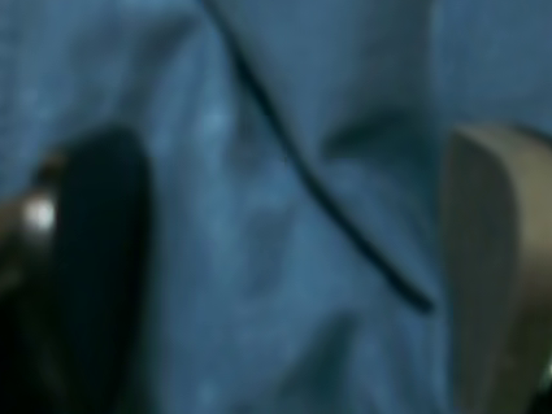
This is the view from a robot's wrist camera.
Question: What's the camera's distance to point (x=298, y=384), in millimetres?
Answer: 105

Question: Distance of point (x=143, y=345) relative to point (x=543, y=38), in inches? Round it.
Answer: 3

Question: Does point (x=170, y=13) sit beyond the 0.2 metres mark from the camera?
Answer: No

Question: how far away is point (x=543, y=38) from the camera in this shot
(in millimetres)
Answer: 113

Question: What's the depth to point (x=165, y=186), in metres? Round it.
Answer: 0.11

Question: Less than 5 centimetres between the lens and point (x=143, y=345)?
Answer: No

